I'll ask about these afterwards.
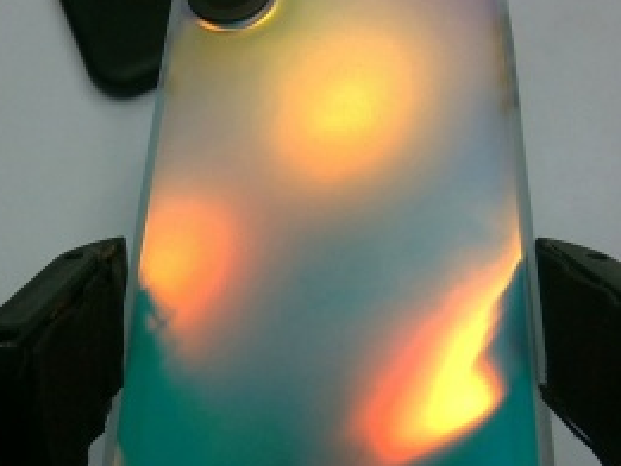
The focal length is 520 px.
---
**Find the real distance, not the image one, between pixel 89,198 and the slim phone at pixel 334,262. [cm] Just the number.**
10.1

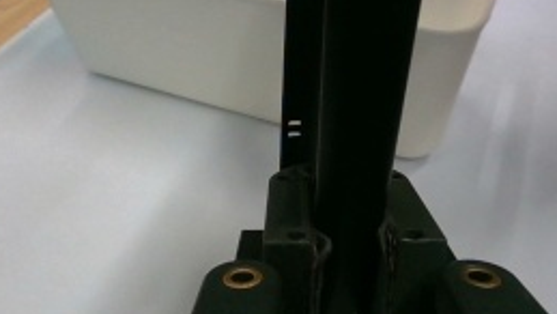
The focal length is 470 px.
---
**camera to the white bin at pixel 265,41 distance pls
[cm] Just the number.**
25.7

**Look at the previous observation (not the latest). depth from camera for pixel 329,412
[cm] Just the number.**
7.8

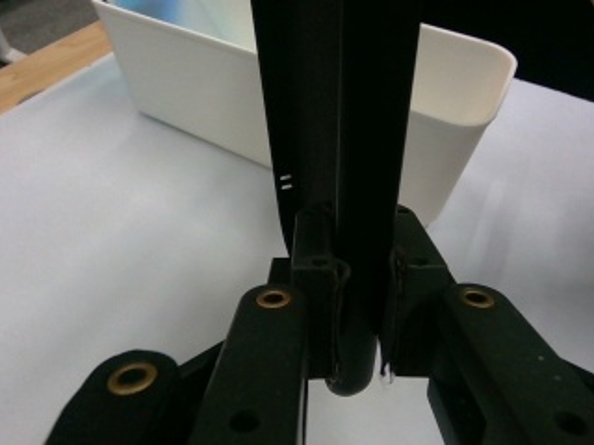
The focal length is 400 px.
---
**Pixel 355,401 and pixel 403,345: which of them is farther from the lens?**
pixel 355,401

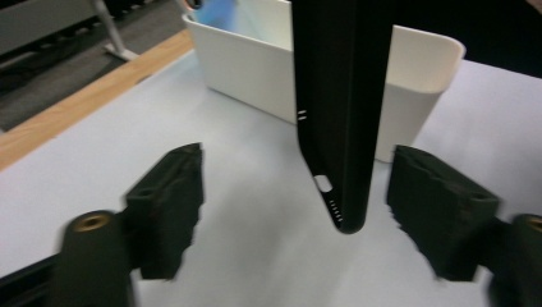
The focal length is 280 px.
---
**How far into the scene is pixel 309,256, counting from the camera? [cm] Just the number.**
22.5

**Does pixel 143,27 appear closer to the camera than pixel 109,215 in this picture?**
No.

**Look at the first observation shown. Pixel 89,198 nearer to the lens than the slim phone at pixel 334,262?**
No.

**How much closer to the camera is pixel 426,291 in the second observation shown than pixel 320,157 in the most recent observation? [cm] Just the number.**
8.5

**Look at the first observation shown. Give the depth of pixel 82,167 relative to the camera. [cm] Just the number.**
15.9

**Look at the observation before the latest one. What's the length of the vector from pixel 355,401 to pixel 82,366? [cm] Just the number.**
14.3

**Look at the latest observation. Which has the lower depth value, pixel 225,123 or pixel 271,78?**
pixel 271,78

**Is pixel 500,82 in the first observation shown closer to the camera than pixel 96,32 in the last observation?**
Yes.

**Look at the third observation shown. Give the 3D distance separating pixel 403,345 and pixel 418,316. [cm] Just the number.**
0.7

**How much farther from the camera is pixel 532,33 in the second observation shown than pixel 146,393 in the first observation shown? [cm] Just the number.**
28.5

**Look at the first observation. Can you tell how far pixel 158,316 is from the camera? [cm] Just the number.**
8.4

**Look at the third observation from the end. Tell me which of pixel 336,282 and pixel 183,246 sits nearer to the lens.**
pixel 336,282

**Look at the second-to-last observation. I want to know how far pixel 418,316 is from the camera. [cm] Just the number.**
7.8

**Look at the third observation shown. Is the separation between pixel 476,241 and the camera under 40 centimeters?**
Yes.

